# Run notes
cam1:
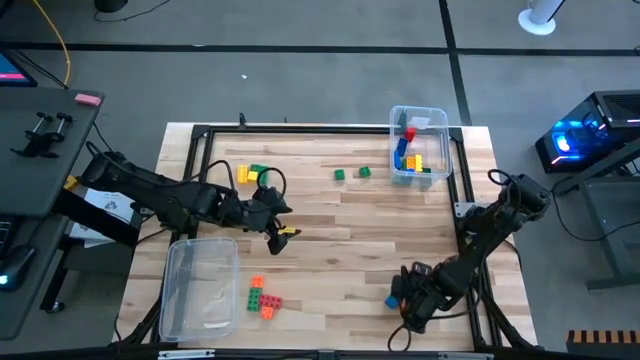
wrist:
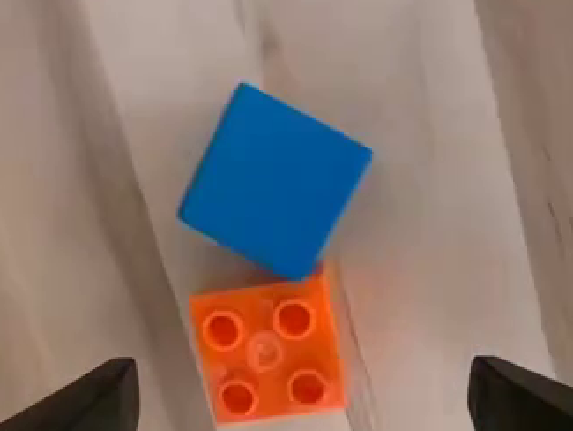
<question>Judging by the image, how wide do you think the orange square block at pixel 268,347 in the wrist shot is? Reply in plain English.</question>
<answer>roughly 3.2 centimeters</answer>
